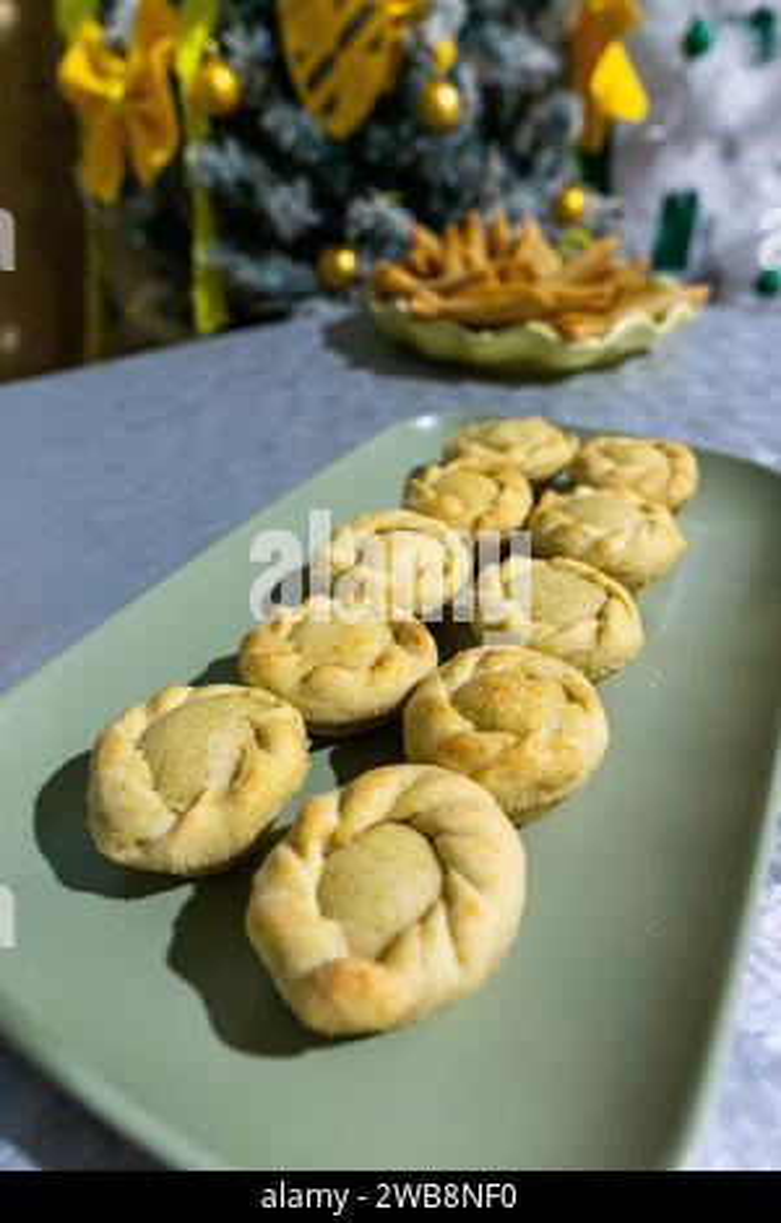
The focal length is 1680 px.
Q: How much is the width of the baked pastry at <389, 899>, in millimetres? Just the number.
A: 68
